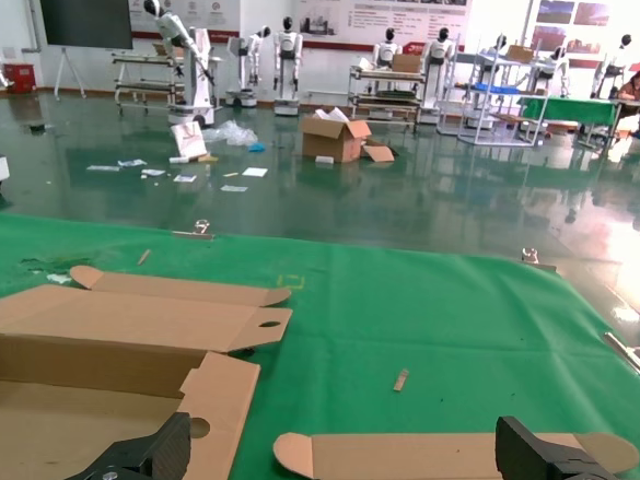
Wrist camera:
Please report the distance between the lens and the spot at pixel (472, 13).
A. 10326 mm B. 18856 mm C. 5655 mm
C

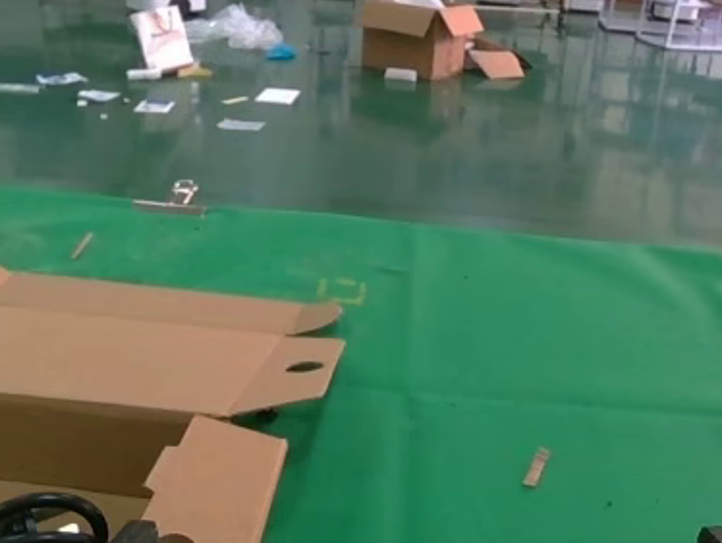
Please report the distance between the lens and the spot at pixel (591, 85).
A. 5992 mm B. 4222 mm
B

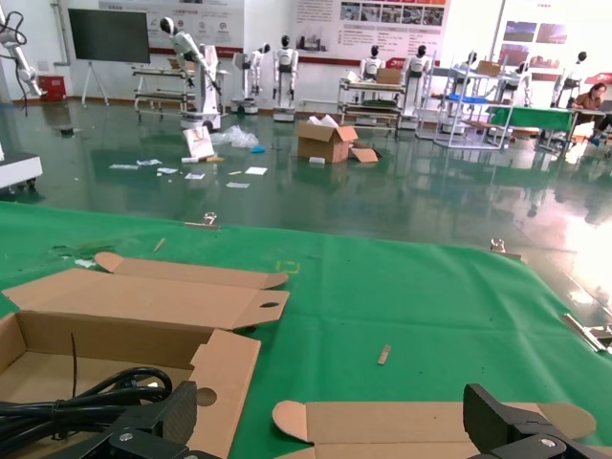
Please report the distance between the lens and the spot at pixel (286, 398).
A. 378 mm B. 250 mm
A

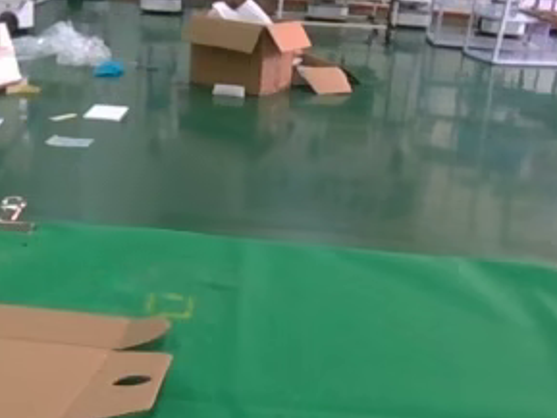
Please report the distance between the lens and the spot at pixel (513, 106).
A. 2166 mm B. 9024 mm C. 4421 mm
C

